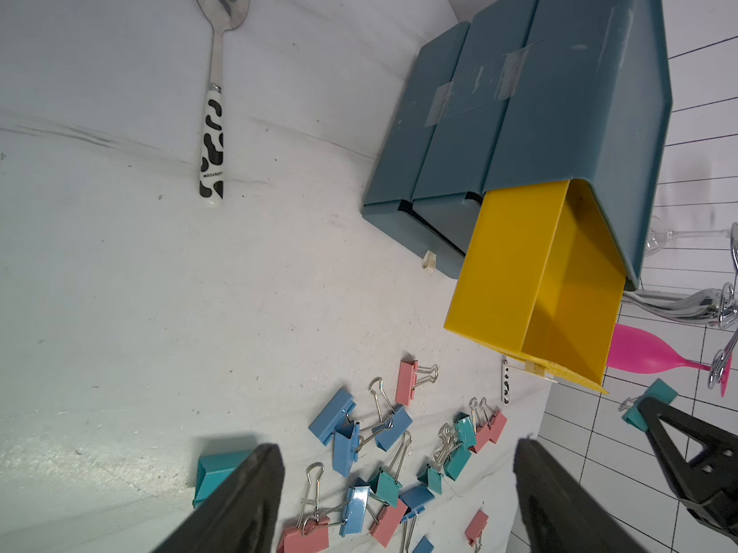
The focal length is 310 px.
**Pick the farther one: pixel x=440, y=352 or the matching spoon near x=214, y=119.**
Pixel x=440, y=352 is more distant.

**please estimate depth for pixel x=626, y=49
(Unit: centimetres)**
It's 19.2cm away.

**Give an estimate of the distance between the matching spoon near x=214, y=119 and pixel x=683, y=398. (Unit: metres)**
Roughly 0.958m.

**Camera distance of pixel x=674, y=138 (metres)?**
0.431m from the camera.

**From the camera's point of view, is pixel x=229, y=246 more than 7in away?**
yes

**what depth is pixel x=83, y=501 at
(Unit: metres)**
Estimated at 0.226m.

